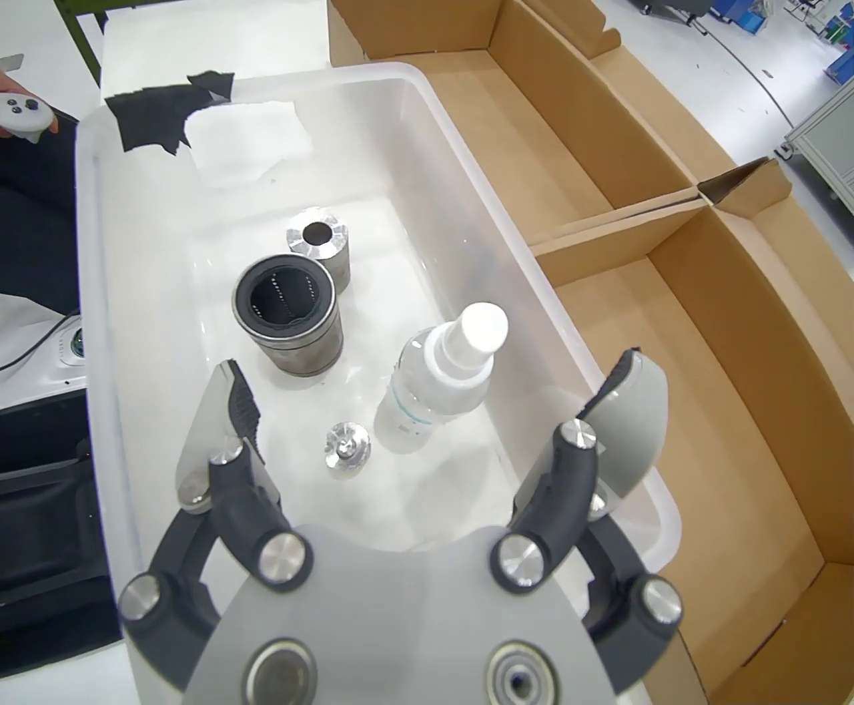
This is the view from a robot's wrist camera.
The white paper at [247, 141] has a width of 4.7 centimeters.
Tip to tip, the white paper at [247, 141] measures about 7.0 centimeters.
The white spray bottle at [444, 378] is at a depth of 10.9 centimeters.
